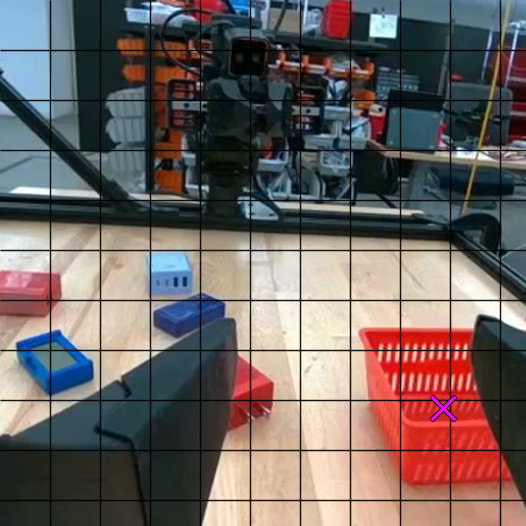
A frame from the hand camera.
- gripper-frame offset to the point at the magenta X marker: Right: 9.9 centimeters / down: 19.6 centimeters / forward: 22.6 centimeters
